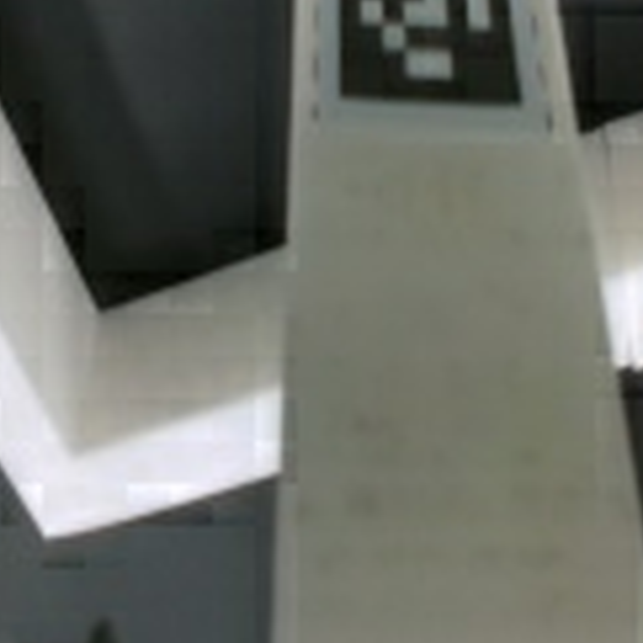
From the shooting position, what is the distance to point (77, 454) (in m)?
0.243

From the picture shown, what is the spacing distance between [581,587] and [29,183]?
20.0 centimetres

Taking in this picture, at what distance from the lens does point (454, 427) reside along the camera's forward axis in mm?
72

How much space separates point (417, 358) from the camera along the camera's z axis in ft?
0.247

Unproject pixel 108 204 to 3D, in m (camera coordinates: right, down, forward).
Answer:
(-0.060, -0.019, 0.243)

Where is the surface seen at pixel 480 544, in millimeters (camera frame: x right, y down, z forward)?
(13, 10, 68)

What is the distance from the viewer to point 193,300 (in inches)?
9.84

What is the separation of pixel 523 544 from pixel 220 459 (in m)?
0.179

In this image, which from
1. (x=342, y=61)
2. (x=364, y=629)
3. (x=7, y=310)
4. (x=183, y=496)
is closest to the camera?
(x=364, y=629)

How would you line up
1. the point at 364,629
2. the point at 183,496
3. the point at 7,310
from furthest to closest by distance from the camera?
the point at 183,496
the point at 7,310
the point at 364,629

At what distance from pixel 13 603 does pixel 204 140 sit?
169 millimetres

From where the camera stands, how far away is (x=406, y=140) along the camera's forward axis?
87 mm

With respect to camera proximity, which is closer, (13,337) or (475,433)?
(475,433)

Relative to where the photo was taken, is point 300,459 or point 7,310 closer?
point 300,459

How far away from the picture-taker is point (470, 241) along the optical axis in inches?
3.19

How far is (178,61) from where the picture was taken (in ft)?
0.717

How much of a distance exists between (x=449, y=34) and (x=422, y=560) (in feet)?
0.132

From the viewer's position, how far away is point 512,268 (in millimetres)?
80

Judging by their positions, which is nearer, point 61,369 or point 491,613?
point 491,613

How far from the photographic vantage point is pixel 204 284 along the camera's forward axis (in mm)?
252

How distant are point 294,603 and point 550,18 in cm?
5.2

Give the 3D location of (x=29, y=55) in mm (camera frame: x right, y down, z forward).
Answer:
(-75, -39, 222)

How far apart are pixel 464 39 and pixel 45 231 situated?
0.175 metres
